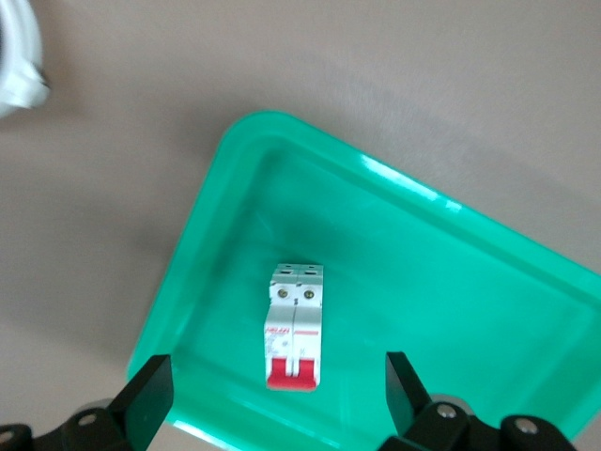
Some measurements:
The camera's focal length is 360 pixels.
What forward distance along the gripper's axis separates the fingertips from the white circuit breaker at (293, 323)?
Looks like 6.2 centimetres.
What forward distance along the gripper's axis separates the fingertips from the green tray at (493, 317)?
Looks like 11.7 centimetres.
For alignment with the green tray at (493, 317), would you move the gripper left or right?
Confirmed: right.
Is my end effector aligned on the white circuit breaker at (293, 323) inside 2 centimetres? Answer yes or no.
Yes
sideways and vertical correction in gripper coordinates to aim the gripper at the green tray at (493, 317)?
You'd move 16.2 centimetres right and 2.5 centimetres down.
